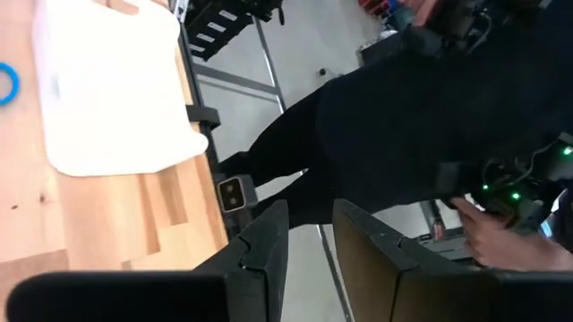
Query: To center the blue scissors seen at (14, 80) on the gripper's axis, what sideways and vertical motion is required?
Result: Left: 276 millimetres and up: 37 millimetres.
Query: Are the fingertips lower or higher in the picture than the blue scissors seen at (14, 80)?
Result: Lower.
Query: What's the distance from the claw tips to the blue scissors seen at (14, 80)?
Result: 338 millimetres.
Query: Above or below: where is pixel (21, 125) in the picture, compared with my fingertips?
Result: Above.
